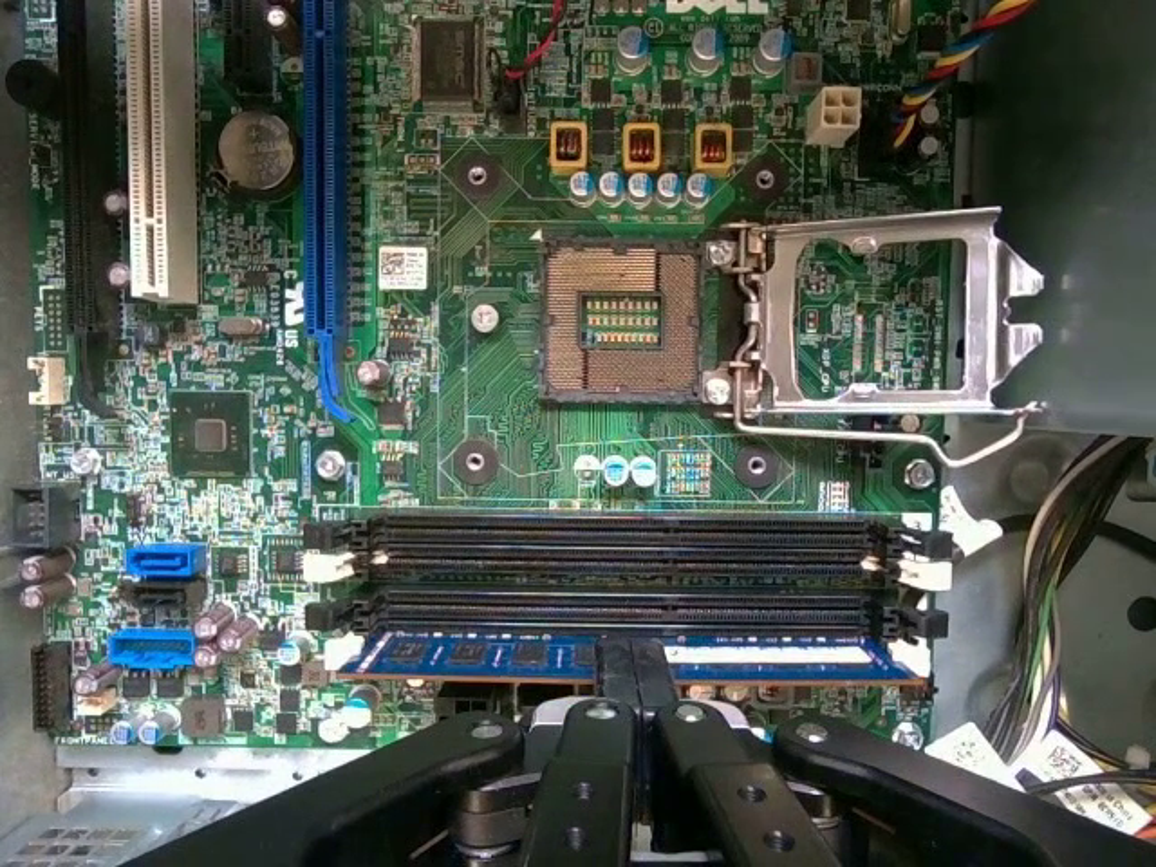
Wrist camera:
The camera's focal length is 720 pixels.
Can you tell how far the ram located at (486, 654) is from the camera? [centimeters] About 17.3 cm
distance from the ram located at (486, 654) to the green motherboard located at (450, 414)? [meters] About 0.063 m
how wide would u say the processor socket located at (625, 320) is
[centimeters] About 4.0 cm
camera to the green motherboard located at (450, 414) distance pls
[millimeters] About 190 mm
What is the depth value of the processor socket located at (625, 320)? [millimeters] About 187 mm
